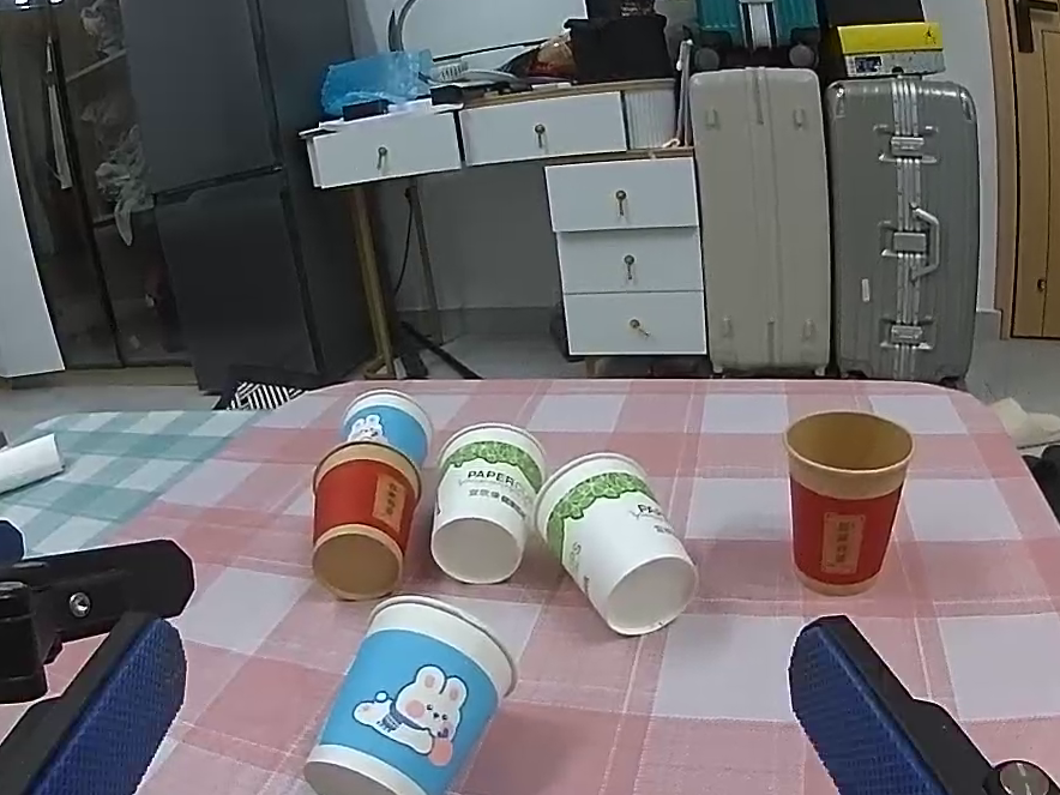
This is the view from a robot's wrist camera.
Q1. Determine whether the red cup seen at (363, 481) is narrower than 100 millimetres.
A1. Yes.

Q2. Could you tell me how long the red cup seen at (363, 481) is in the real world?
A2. 104 millimetres.

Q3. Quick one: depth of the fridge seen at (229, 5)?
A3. 1750 millimetres.

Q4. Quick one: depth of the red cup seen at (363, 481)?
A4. 465 millimetres.

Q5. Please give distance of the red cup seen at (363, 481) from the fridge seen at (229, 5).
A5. 1881 millimetres.

